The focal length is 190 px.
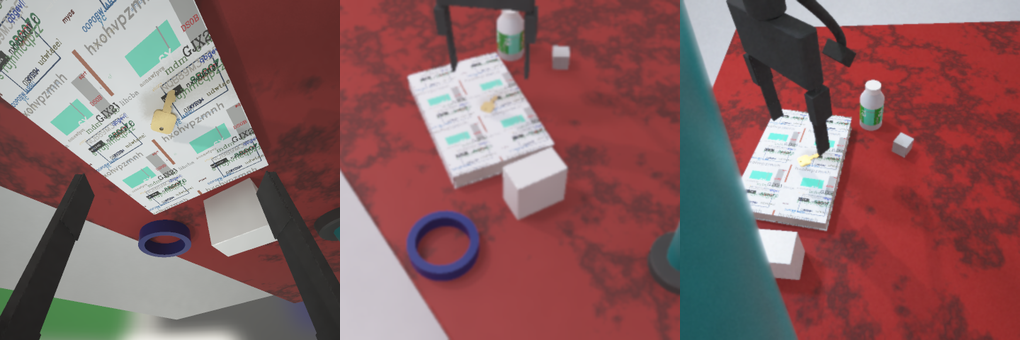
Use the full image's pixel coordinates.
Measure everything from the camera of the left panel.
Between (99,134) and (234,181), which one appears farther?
(234,181)

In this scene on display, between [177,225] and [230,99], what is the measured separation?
9.40 inches

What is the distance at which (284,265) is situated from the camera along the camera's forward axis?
1.619ft

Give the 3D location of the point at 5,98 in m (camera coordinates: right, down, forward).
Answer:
(-0.140, -0.061, 0.164)

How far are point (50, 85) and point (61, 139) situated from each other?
0.173 ft

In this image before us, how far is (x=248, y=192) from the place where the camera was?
0.854 feet

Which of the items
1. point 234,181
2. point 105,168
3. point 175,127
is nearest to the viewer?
point 175,127

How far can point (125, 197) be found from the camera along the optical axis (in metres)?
0.299

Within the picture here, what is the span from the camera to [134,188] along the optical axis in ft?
0.798

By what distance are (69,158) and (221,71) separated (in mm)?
205

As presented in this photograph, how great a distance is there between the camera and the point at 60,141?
194 mm

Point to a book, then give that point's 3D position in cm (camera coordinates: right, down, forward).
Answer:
[118,90], at (-4.3, -6.7, 16.1)

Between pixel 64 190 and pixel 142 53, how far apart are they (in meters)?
0.231

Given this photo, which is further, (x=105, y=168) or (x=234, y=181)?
(x=234, y=181)

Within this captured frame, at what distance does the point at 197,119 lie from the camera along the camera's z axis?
181 millimetres

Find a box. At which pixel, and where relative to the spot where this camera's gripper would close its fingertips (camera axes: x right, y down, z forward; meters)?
(237, 220), offset (0.085, 0.056, 0.126)

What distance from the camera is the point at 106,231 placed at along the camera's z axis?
6.901ft

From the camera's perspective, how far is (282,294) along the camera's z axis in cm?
66.0

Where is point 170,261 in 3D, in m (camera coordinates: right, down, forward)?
(0.004, 1.258, 2.640)

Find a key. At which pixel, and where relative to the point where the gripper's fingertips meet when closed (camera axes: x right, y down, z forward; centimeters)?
[165,116], offset (-0.7, -5.7, 5.2)
